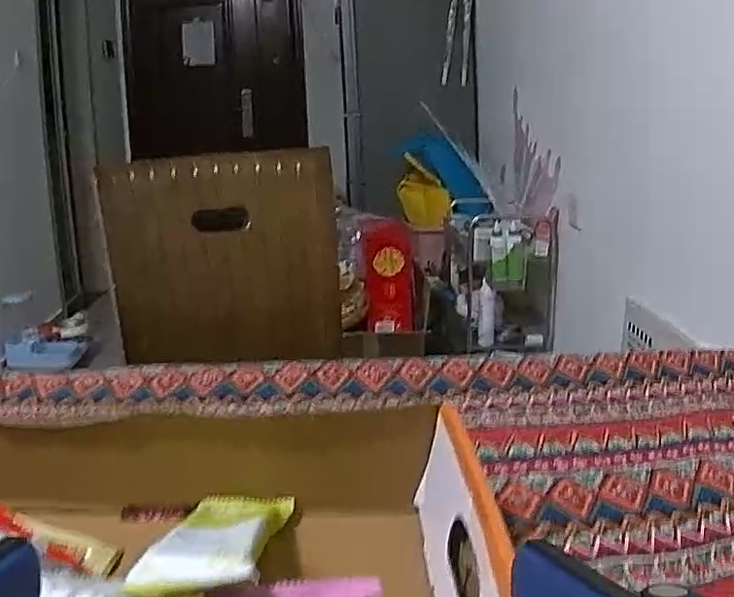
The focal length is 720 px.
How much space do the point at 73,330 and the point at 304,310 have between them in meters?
2.090

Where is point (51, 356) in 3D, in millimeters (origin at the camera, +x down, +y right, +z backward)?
(217, -1261, -2701)

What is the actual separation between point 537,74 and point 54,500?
2038 millimetres

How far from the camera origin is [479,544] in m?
0.281

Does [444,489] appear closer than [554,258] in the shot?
Yes

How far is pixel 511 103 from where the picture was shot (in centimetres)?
244.1

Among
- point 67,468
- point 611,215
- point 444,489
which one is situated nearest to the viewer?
point 444,489

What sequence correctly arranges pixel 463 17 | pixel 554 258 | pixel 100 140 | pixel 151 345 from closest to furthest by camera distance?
pixel 151 345
pixel 554 258
pixel 463 17
pixel 100 140

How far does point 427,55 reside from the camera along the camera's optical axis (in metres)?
2.927

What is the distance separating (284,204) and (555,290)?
112.1 cm

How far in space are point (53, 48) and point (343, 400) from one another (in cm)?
357.2

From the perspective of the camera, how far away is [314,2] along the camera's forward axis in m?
4.500

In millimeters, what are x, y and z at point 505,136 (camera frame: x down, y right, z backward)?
(-584, 502, -2536)

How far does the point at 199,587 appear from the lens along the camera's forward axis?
258 millimetres

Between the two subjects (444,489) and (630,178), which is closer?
(444,489)

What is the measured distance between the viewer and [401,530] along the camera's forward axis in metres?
0.392

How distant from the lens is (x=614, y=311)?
5.264 ft

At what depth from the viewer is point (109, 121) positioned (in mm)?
4301

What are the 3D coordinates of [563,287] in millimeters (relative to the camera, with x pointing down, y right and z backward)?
(-38, 554, -1994)

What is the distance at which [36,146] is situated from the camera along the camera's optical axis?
10.357 ft

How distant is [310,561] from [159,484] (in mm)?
103

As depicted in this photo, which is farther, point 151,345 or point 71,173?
point 71,173

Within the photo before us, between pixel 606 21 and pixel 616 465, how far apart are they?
4.472 feet
